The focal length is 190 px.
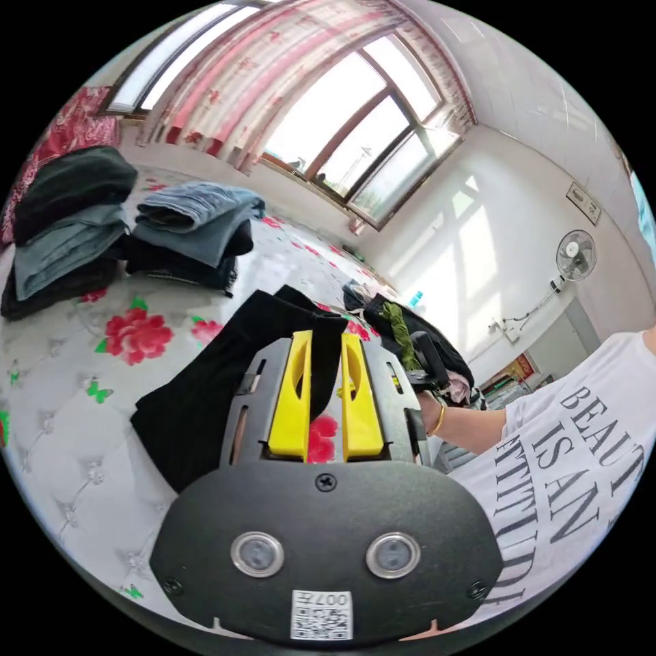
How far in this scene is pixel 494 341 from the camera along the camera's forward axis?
149.4 cm

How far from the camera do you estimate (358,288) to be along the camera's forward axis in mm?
1260

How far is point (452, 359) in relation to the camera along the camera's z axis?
1017 millimetres

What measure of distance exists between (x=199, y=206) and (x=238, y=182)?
1.591 metres

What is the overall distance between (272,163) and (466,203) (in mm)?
2090

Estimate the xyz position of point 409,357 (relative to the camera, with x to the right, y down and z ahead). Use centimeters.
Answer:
(42.0, 13.2, 96.8)

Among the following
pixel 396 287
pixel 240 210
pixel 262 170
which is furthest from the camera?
pixel 396 287

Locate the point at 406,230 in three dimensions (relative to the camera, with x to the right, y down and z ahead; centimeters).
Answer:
(94.8, -126.4, 209.3)

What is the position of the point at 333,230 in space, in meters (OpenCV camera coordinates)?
(0.028, -1.275, 2.224)

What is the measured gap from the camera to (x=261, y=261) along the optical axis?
0.835m

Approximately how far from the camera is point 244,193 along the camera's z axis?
1.469 feet

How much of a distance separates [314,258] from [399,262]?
53.11 inches

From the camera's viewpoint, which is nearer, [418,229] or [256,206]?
[256,206]

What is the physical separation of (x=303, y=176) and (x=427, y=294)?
1.926 metres

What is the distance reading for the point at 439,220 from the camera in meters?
1.812

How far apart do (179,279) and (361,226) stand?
2.224 meters

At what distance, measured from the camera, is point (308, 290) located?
35.86 inches

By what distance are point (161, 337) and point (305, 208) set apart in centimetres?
204.0

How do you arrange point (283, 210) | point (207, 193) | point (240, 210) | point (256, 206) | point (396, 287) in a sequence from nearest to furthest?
point (207, 193) → point (240, 210) → point (256, 206) → point (283, 210) → point (396, 287)

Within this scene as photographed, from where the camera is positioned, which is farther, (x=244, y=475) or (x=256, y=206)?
(x=256, y=206)

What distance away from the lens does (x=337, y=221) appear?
214.0 centimetres

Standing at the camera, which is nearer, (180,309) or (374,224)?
(180,309)

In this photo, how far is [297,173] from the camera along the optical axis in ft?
5.292
